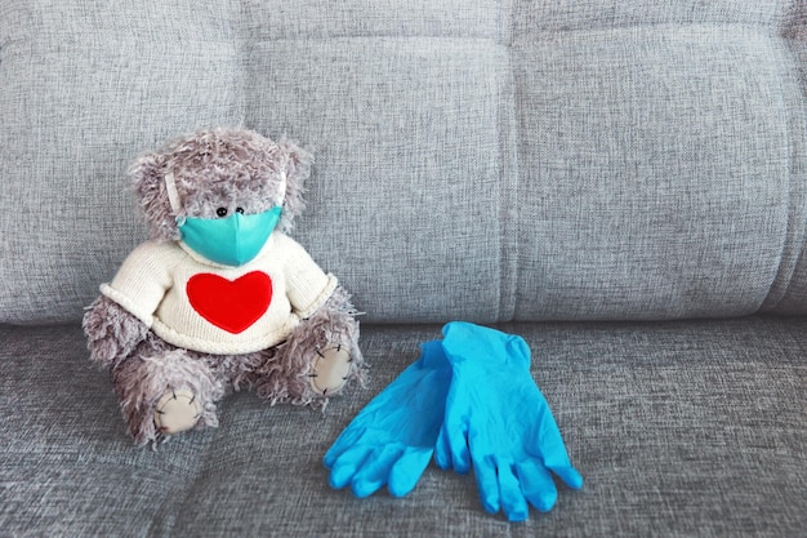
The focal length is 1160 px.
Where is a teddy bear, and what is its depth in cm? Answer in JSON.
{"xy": [219, 288], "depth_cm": 117.4}
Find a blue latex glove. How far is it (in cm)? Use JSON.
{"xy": [500, 423], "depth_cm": 113.0}
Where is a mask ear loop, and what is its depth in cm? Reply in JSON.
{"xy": [173, 196], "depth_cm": 113.9}
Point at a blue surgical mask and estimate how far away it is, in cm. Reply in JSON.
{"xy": [227, 230], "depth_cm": 113.3}
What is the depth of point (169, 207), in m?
1.14
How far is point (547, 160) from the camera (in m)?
1.22
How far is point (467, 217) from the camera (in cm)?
122.9
